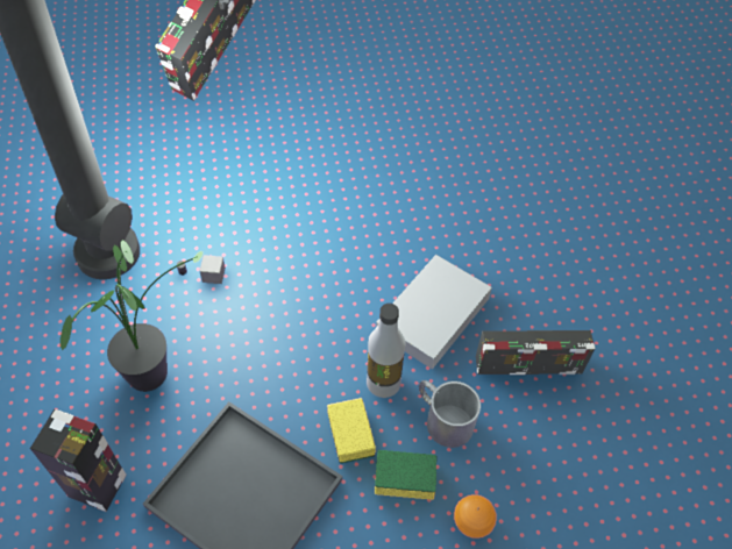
| sensor-to-sponge located at (350, 430) distance | 4.3 ft. |
| the cube located at (212, 269)–the sponge located at (350, 430) distance | 1.4 ft. |
| distance between the spot at pixel (463, 436) and the box located at (534, 351) | 0.6 ft. |
| closer to camera (the spot at pixel (340, 446) vs the cube located at (212, 269)) | The spot at pixel (340, 446). |
| measured depth of the spot at pixel (462, 365) | 4.7 ft. |
| est. distance the spot at pixel (130, 244) to the spot at pixel (509, 316) | 2.4 ft. |
